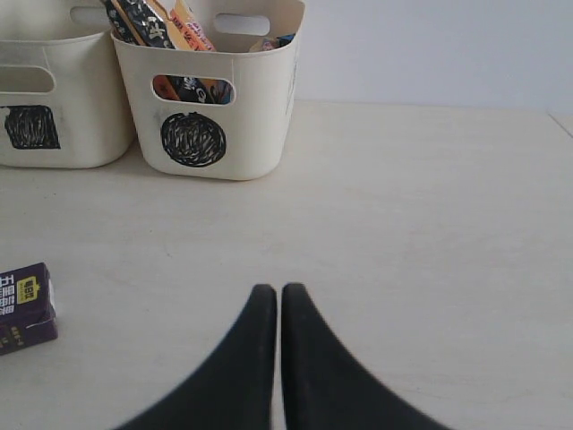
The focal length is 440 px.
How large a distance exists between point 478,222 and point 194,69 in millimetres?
309

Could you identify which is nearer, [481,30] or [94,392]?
[94,392]

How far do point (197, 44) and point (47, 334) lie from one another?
0.34m

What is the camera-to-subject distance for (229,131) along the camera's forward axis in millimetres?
439

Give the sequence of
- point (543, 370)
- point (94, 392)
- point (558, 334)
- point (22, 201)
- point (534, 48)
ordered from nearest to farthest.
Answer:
point (94, 392), point (543, 370), point (558, 334), point (22, 201), point (534, 48)

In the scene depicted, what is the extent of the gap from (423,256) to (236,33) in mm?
402

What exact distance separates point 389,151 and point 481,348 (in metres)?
0.28

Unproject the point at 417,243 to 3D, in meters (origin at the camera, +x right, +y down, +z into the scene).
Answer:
(0.123, 0.044, 0.410)

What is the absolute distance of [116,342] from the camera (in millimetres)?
313

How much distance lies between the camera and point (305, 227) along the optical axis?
423mm

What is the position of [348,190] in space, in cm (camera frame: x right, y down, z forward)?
(6.9, -0.6, 47.7)

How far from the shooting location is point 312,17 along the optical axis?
1.965 feet

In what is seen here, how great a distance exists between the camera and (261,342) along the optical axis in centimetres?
8.5

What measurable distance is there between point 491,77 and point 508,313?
15.68 inches

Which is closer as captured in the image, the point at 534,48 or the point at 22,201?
the point at 22,201

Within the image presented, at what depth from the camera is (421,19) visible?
58.8cm

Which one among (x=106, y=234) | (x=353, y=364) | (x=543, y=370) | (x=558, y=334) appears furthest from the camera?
(x=106, y=234)

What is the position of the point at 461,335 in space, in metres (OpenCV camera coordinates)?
(0.130, 0.103, 0.327)

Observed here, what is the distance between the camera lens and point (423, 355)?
1.027 ft

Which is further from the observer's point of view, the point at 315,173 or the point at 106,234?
the point at 315,173

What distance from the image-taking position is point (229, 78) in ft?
1.31

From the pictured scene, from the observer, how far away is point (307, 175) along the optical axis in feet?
1.64

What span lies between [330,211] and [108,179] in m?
0.24
